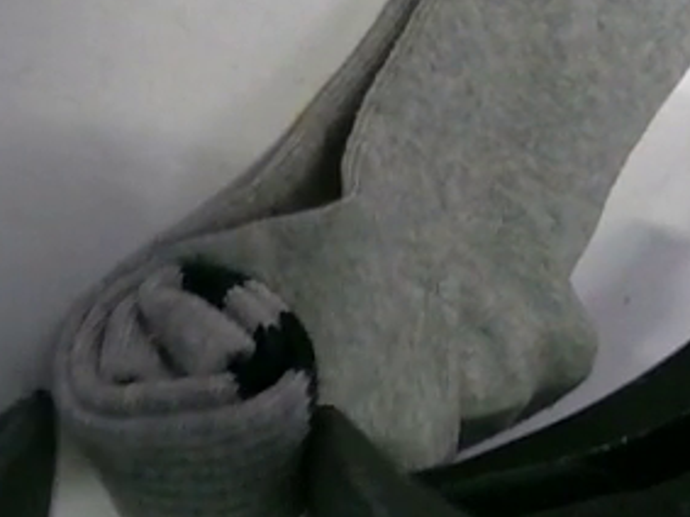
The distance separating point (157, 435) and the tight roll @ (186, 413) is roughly 0.5 centimetres.
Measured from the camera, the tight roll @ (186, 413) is 12.8 centimetres away.
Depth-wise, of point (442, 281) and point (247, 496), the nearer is point (247, 496).
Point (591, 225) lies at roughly 21.5 centimetres from the camera.
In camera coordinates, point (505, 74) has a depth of 18.0 centimetres.
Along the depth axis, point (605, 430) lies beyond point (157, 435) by 5.9 centimetres.
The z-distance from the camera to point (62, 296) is 14.0 centimetres.
